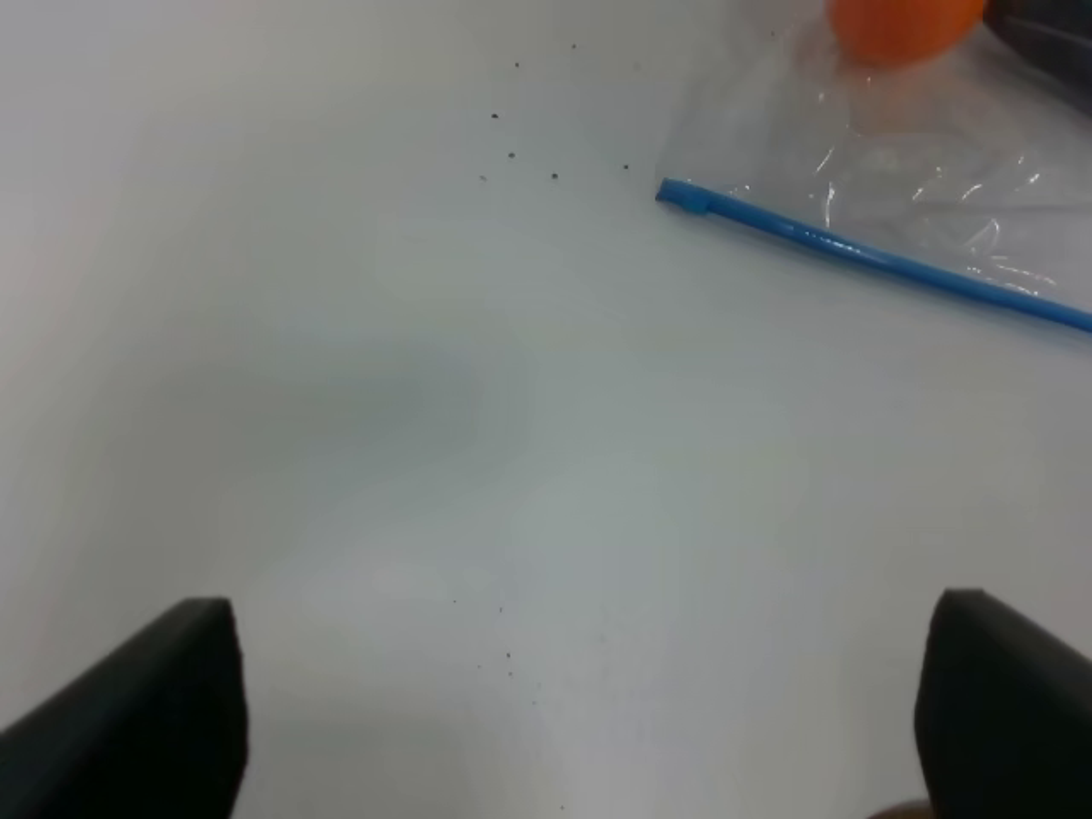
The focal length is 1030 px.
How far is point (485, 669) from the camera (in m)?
0.368
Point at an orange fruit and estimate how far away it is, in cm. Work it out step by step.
Pixel: (881, 33)
Edge pixels: (835, 33), (968, 33)
Span in the image = 968 - 835 = 133 px
Physical span ~ 6.6 cm
Depth = focal length * physical span / span in the image = 1030 * 6.6 / 133 = 51.1 cm
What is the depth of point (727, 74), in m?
0.535
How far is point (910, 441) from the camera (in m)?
0.418
